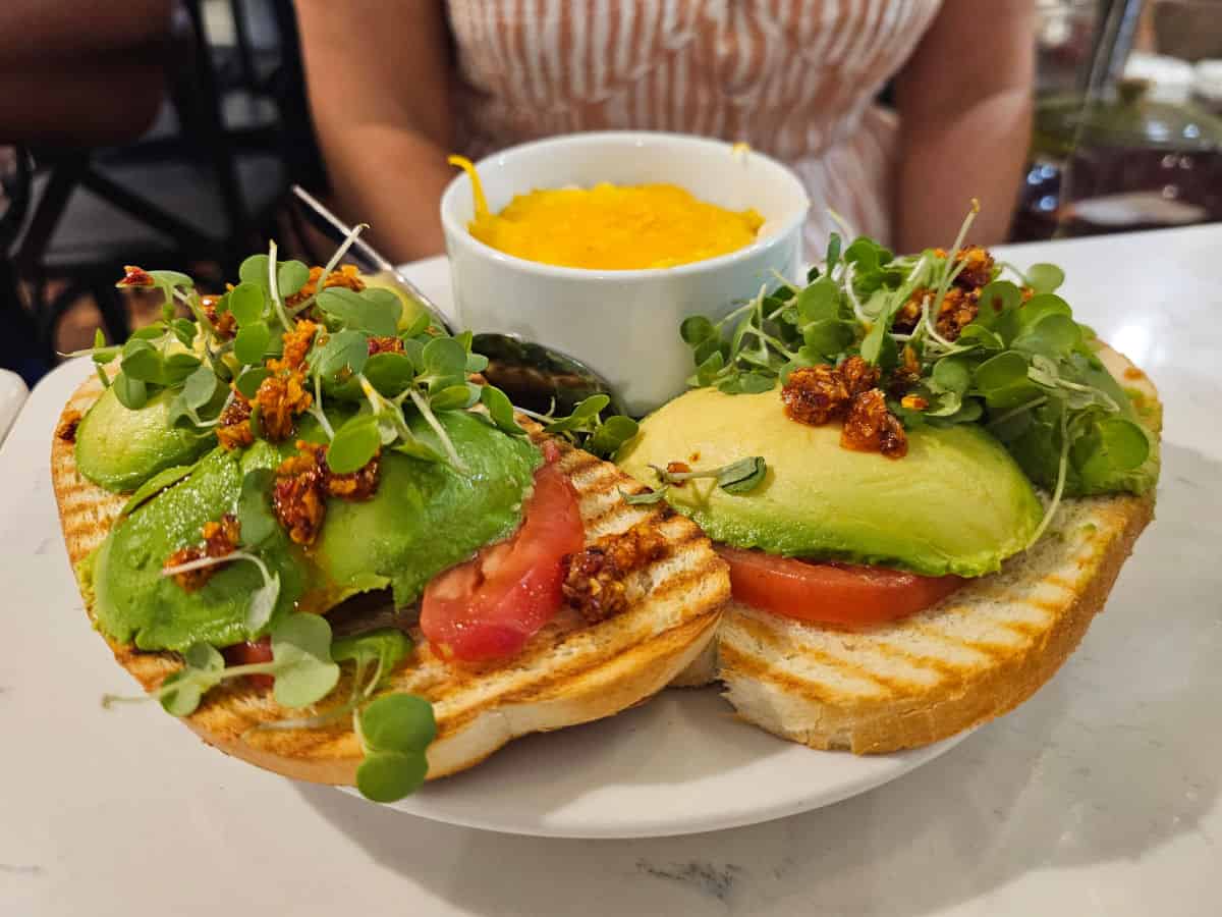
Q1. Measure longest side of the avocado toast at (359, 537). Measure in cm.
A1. Estimated 14.3 centimetres.

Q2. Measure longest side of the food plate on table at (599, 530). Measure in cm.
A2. Estimated 24.6 centimetres.

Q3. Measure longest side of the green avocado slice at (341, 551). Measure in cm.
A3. Estimated 9.6 centimetres.

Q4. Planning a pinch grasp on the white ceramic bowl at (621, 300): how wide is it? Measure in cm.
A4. 10.0 centimetres wide.

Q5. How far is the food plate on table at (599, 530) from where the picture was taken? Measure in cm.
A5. Maybe 31.5 centimetres.

